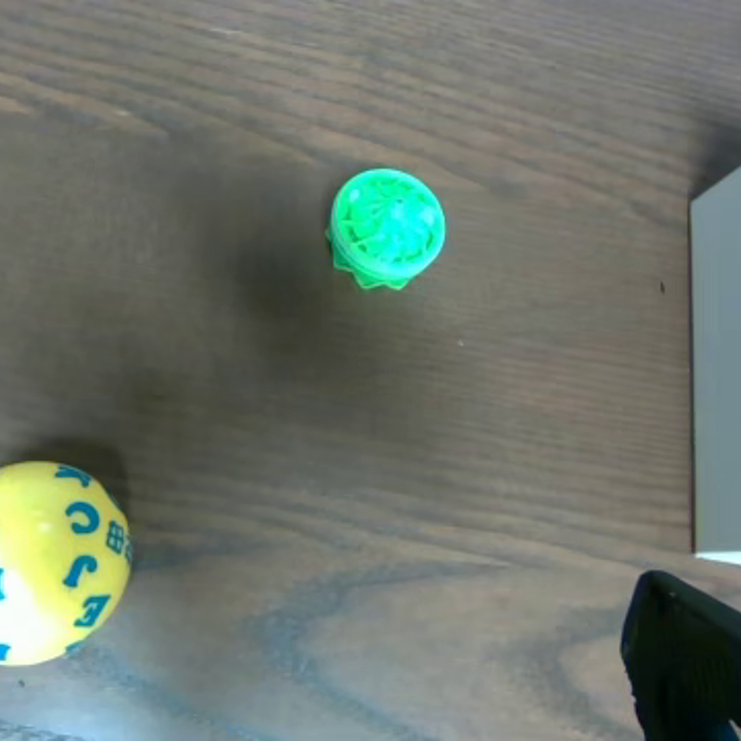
Test item: indicate whether the yellow ball is located left or right of the gripper. Use a full sentence.

Relative to the end effector, the yellow ball falls on the left.

Looking down the gripper's axis, how far ahead of the tips is the yellow ball? Use a full sentence.

The remaining forward travel before the fingers are even with the yellow ball is 0.089 metres.

